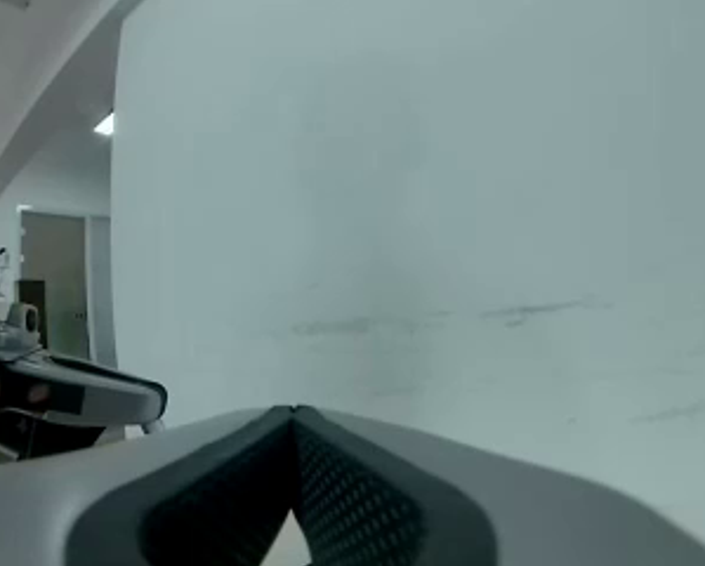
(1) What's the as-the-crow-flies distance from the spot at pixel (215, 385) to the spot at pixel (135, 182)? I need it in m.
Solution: Close to 0.579 m.
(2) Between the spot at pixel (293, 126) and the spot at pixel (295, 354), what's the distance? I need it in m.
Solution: It's about 0.400 m.
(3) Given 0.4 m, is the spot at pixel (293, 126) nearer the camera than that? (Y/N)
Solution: N.
